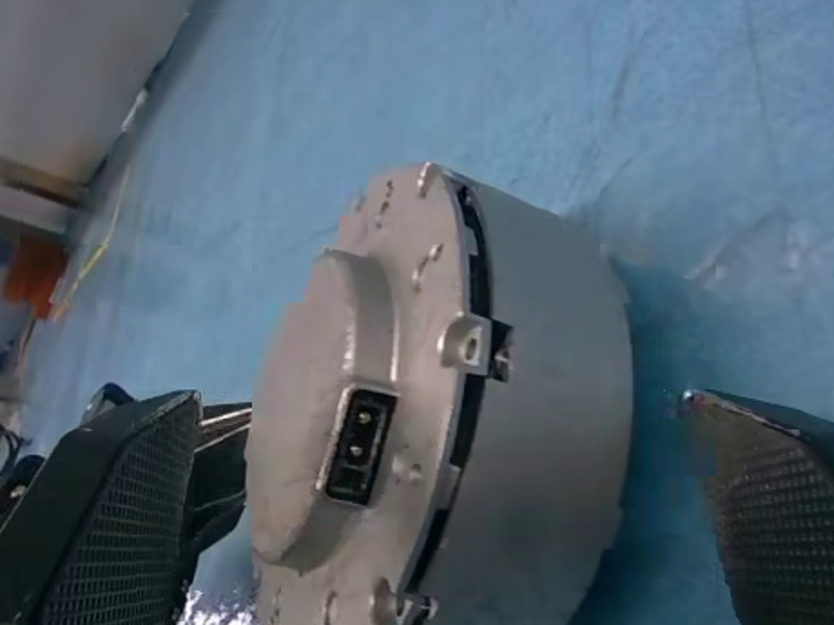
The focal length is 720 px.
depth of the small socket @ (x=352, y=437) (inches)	4.2
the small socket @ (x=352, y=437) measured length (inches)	0.7
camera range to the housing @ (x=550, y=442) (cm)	9.9
